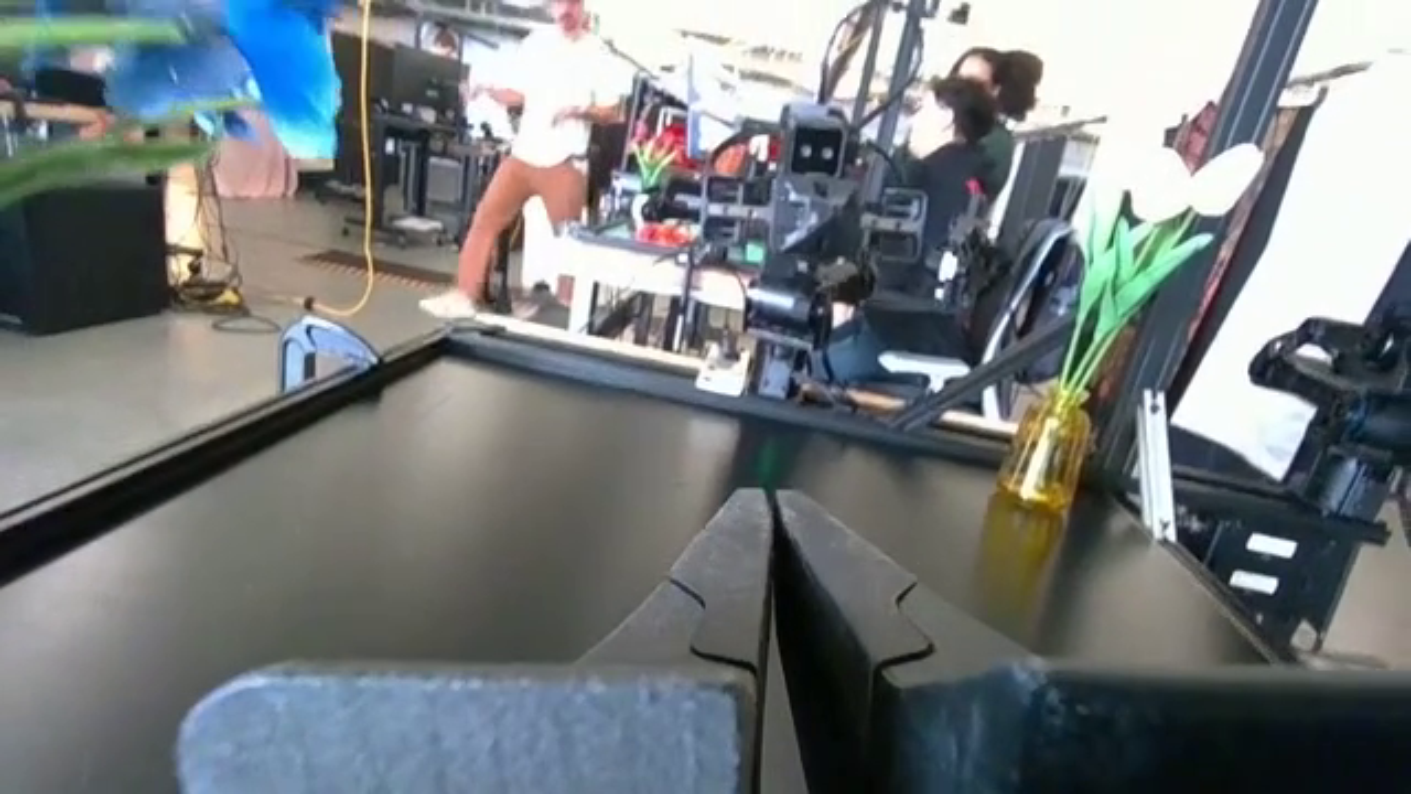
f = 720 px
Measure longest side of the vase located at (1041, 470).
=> around 0.11 m
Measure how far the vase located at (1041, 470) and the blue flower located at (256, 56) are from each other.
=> around 0.66 m
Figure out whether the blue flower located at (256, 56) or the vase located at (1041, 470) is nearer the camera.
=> the blue flower
